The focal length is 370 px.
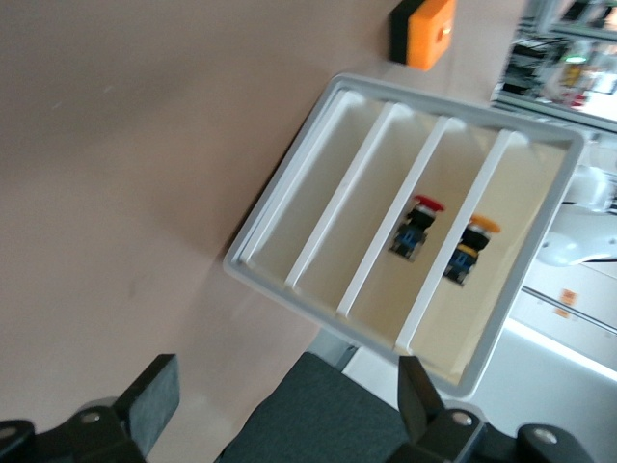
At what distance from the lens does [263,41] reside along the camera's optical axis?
35.8 cm

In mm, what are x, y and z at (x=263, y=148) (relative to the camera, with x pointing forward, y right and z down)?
(427, -55, -100)

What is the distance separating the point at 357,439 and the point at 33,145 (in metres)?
0.89

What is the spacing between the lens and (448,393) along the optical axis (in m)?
0.35

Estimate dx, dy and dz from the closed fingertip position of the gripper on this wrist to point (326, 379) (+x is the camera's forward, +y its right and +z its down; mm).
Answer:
(794, 48, 307)

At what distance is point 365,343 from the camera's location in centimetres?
37.8

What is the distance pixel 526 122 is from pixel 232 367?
0.52m

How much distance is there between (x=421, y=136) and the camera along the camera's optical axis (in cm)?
45.5

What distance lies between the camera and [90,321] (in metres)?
0.33

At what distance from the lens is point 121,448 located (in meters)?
0.09

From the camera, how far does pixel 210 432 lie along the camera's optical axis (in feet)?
2.05

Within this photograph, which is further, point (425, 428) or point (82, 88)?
point (82, 88)

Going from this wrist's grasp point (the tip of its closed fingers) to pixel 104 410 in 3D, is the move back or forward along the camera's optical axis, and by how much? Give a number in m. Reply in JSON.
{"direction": "back", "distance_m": 0.056}

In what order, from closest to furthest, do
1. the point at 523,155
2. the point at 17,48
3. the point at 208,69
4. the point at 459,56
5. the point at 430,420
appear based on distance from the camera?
the point at 430,420, the point at 17,48, the point at 208,69, the point at 523,155, the point at 459,56

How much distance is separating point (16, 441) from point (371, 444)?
92.0cm

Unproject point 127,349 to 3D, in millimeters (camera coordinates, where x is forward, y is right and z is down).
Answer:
(385, -191, 118)

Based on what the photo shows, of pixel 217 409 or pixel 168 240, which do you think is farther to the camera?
pixel 217 409

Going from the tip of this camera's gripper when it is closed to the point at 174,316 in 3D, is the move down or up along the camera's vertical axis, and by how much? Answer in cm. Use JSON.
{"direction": "down", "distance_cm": 3.0}

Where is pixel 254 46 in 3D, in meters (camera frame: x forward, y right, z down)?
(0.351, -0.053, -0.178)

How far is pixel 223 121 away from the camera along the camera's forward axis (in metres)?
0.36

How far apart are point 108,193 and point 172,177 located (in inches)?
2.34

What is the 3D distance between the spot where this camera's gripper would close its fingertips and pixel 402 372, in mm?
52

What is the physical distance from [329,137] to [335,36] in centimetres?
11.8

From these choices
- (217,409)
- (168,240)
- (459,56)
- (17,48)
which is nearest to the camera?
(17,48)

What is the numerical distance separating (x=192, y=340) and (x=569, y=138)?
0.48 m

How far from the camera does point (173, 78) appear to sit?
0.971 ft
